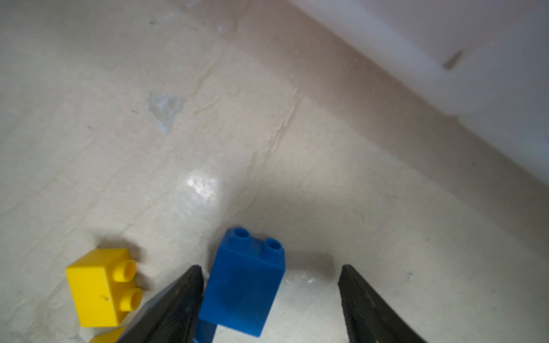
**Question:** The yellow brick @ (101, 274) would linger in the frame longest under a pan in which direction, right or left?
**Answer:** left

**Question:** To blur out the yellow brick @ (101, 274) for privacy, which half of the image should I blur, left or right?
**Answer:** left

